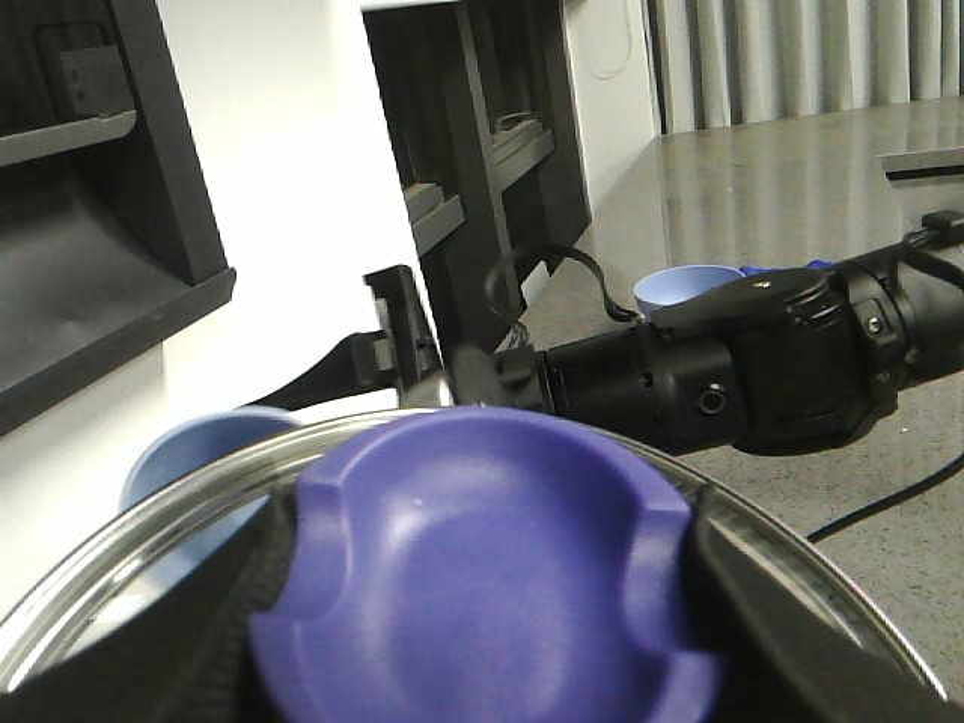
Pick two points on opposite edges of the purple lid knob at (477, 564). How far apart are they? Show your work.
Actual size: about 4.8 cm
Edges: (292, 564), (680, 564)
Apparent size = 680 - 292 = 388 px
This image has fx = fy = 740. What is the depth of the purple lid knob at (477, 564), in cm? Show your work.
Distance = focal length * actual size / apparent size = 740 * 4.8 / 388 = 9.2 cm
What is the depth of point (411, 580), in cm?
9.3
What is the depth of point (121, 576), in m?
0.078
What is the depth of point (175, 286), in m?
0.460
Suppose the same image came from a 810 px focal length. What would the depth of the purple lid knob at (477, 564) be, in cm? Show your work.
Distance = focal length * actual size / apparent size = 810 * 4.8 / 388 = 10.0 cm
